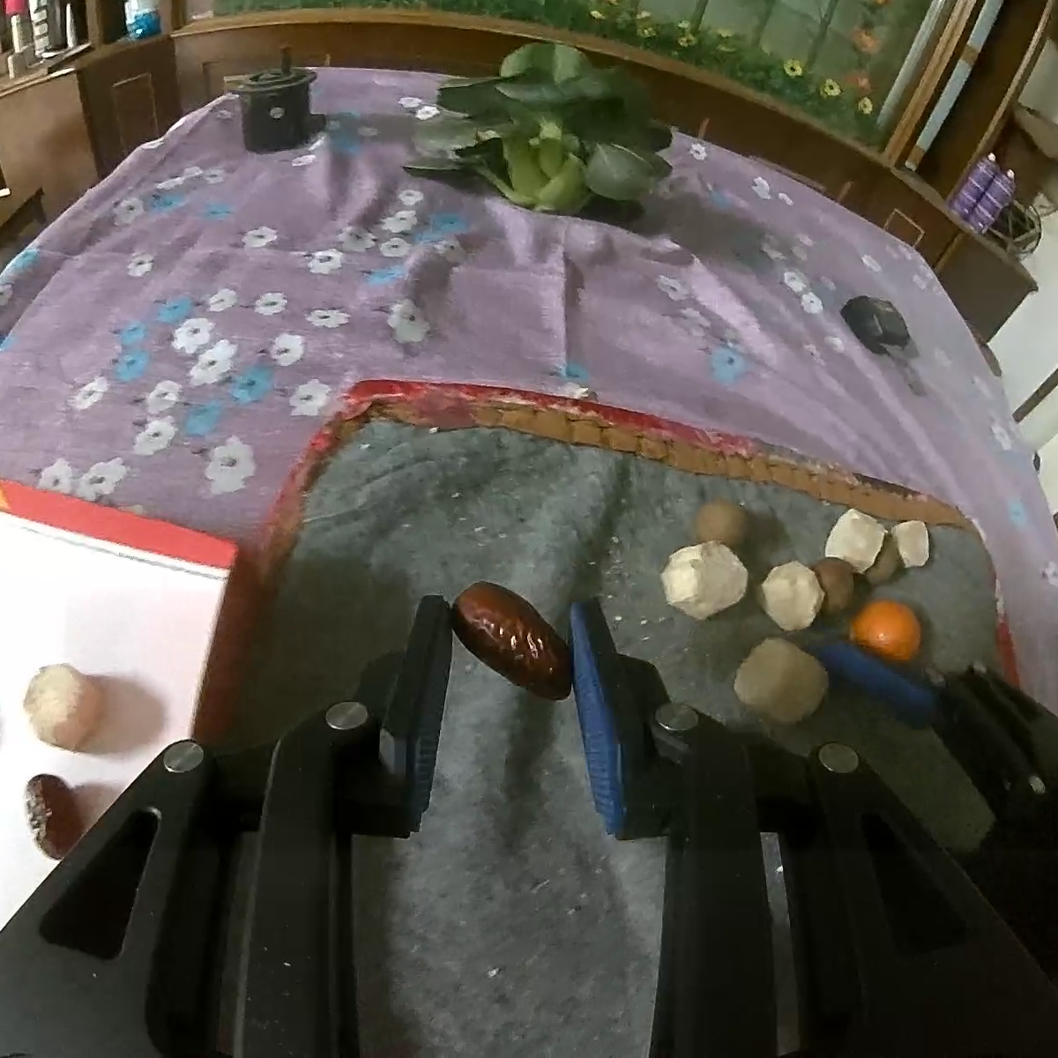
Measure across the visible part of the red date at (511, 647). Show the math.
Physical span ≈ 1.6 cm
Opposite edges: (495, 671), (537, 612)
Apparent span = √((537 - 495)² + (671 - 612)²) = 72 px
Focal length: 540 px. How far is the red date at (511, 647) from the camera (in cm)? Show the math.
Depth = focal length × physical span / apparent span = 540 × 1.6 / 72 = 12.0 cm
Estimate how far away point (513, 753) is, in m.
0.16
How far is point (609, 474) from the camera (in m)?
0.22
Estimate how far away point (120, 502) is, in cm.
18.4
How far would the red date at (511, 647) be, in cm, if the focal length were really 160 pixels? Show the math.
Depth = focal length × physical span / apparent span = 160 × 1.6 / 72 = 3.6 cm
